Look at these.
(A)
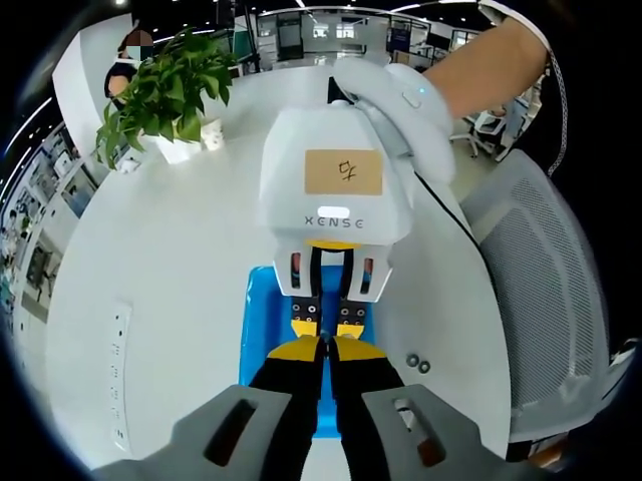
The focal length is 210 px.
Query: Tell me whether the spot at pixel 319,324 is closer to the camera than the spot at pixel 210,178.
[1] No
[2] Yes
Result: [2]
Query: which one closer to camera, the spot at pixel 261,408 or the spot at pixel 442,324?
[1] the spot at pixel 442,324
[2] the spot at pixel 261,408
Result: [2]
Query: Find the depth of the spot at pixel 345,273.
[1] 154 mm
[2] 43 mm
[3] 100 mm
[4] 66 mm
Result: [1]
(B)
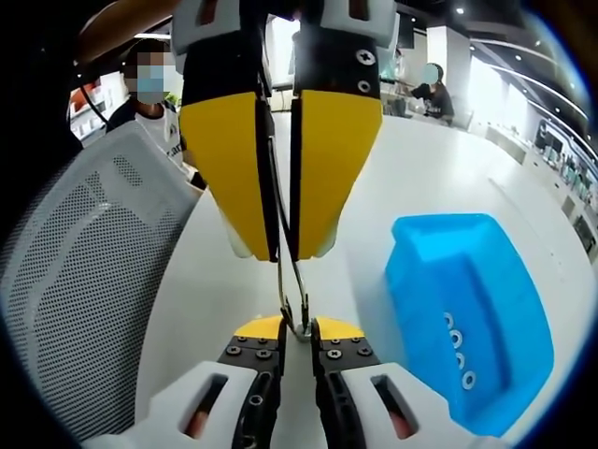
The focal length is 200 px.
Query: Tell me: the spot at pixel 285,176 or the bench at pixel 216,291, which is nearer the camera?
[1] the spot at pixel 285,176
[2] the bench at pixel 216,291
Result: [2]
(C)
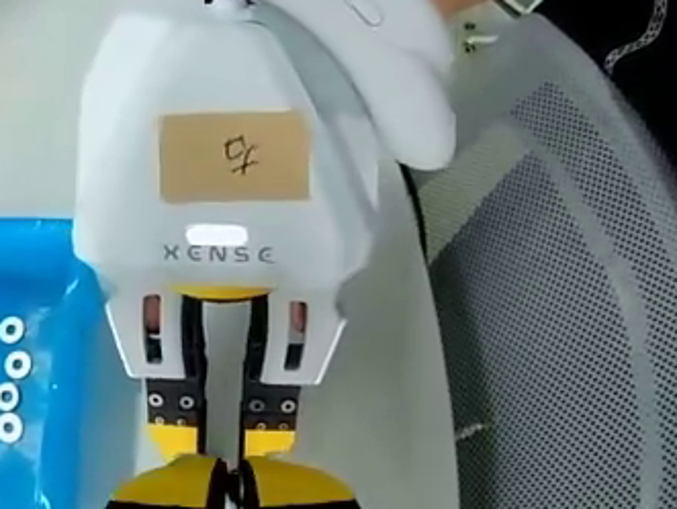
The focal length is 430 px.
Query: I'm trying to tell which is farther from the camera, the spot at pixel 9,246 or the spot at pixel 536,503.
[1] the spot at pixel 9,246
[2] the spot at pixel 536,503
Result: [2]
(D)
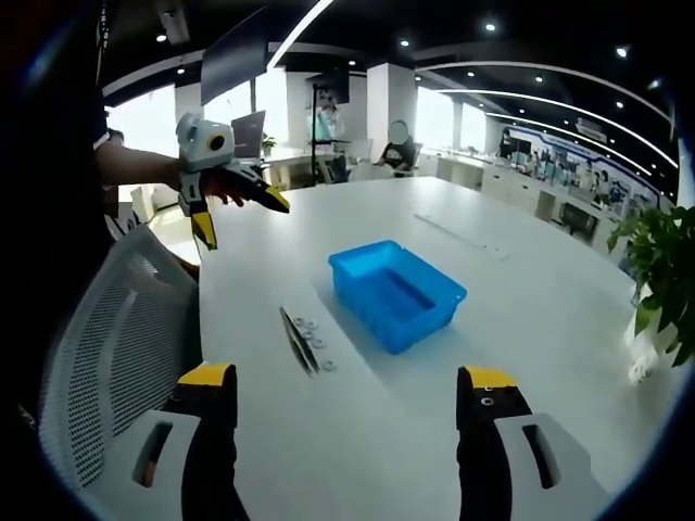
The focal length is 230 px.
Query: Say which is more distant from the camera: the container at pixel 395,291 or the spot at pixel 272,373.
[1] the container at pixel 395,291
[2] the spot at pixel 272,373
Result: [1]
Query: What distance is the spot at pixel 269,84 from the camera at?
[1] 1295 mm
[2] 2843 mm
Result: [2]
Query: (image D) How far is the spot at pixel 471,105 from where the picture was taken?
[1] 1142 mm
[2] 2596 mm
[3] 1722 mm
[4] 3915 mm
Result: [4]
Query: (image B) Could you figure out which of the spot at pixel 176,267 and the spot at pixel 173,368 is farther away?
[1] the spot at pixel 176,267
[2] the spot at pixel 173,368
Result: [1]
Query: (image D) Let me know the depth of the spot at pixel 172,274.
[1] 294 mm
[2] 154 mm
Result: [1]
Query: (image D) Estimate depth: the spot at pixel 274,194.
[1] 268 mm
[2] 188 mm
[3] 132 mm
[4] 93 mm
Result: [1]
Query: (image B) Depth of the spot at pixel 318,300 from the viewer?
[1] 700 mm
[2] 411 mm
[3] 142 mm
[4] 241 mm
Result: [3]
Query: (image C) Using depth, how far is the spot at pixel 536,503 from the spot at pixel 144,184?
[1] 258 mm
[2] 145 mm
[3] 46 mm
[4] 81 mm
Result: [1]
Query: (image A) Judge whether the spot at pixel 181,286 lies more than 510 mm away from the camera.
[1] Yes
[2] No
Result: [2]
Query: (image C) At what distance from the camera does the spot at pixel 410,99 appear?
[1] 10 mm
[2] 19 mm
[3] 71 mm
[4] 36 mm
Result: [3]
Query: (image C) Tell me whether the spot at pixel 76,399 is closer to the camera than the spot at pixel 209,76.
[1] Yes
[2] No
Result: [2]
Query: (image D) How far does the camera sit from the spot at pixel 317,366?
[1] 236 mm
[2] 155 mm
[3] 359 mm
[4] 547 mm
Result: [1]
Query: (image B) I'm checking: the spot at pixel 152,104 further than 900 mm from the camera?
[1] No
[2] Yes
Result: [1]
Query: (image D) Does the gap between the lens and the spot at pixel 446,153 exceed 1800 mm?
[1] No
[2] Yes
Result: [2]
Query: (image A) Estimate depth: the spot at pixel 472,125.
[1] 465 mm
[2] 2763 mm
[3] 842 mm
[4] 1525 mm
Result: [4]
